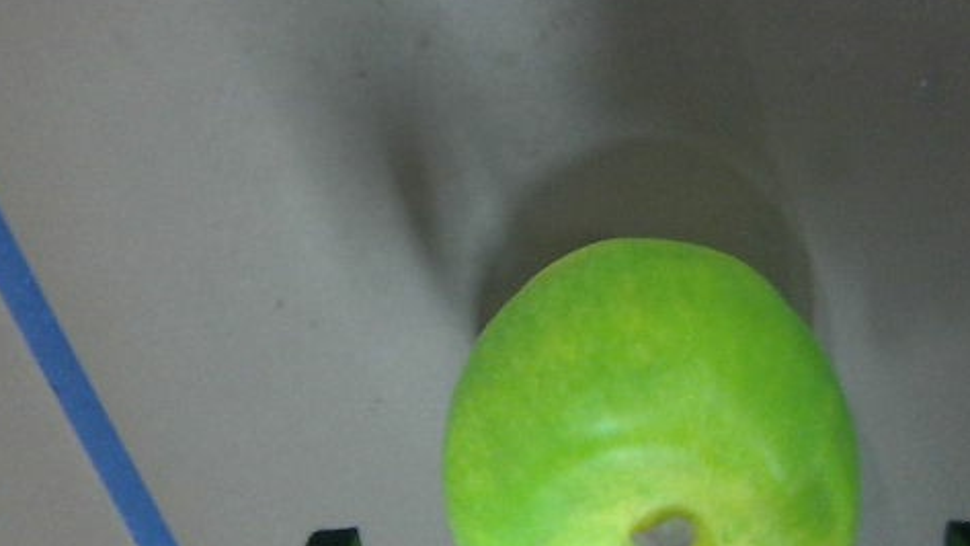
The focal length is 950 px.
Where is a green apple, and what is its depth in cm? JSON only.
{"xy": [653, 462], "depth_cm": 14.8}
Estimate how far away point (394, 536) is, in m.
0.232
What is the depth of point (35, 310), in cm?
21.7
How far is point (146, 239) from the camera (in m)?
0.211
